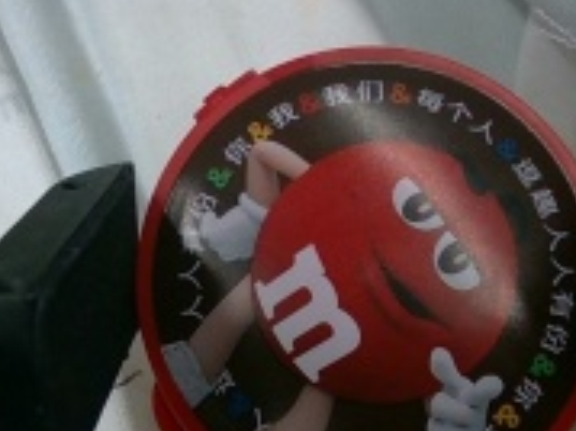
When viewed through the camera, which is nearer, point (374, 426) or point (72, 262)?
point (72, 262)

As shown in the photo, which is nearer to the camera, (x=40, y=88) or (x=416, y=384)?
(x=416, y=384)

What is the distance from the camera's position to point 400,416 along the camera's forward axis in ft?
0.299

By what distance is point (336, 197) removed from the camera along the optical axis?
9.4 cm

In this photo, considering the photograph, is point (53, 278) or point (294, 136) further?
point (294, 136)

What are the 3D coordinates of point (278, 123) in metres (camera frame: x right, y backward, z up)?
(-0.001, -0.097, 0.013)

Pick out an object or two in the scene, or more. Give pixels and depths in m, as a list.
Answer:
- small round tub (371,287): 0.092 m

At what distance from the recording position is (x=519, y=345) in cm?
9.2

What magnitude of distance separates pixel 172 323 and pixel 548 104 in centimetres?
10.7

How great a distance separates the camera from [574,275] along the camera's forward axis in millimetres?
91

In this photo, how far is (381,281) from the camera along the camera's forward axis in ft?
0.302

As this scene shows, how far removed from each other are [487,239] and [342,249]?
19 mm

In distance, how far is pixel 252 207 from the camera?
95 mm

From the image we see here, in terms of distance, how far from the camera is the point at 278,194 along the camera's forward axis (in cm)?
9.5

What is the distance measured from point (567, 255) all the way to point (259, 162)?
4.3cm

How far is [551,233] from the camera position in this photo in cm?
9.3

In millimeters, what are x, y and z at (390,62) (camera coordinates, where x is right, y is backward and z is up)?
(15, -97, 22)
